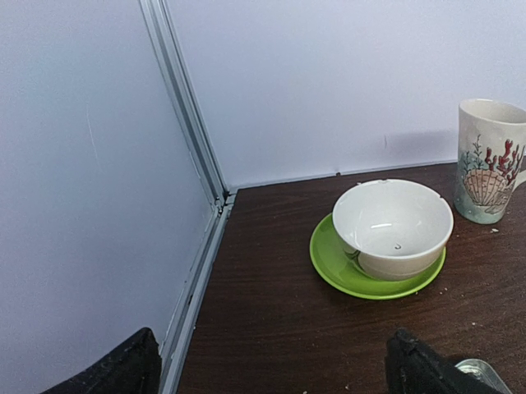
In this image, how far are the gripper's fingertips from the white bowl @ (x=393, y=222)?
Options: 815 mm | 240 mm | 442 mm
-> 240 mm
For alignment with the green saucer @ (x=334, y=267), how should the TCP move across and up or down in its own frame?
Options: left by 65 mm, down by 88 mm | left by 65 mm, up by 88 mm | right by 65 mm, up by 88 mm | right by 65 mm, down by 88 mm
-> right by 65 mm, down by 88 mm
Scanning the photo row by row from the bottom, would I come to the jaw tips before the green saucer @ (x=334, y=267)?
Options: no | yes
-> yes
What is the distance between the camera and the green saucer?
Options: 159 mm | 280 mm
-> 280 mm
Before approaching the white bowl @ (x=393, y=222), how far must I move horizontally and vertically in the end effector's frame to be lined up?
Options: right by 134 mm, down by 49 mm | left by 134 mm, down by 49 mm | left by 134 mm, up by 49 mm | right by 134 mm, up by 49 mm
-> right by 134 mm, down by 49 mm
